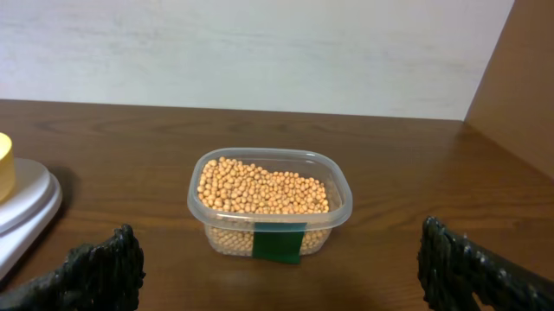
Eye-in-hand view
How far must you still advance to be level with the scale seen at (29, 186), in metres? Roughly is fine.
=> Around 0.18 m.
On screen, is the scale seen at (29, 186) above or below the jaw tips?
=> Above.
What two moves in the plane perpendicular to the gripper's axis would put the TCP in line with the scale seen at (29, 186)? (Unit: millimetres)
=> Left 259 mm, down 81 mm.
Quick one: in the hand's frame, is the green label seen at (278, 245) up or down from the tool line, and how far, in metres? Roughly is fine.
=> Down 0.12 m.
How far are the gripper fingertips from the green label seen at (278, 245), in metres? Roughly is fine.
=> Around 0.18 m.
